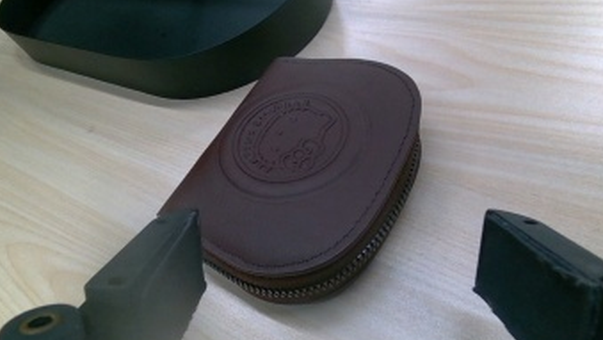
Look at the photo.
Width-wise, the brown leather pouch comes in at 10.8cm.
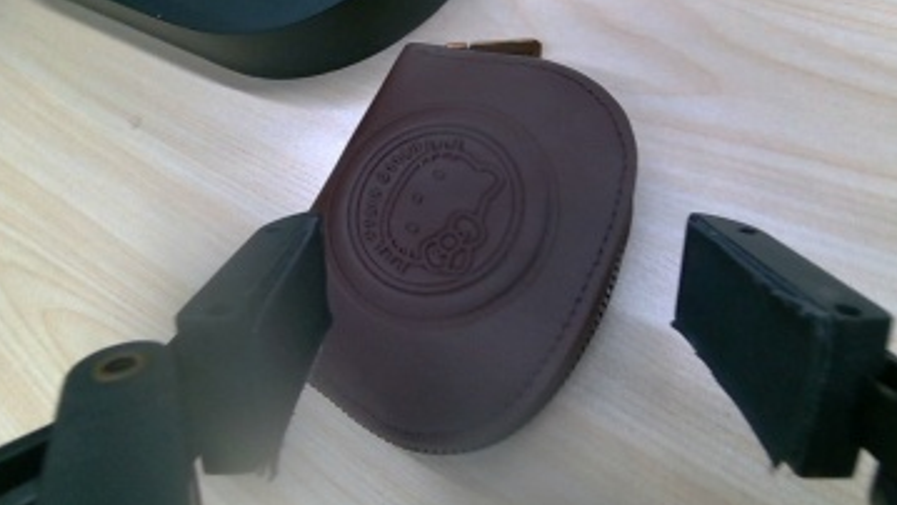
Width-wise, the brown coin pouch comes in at 8.2cm.
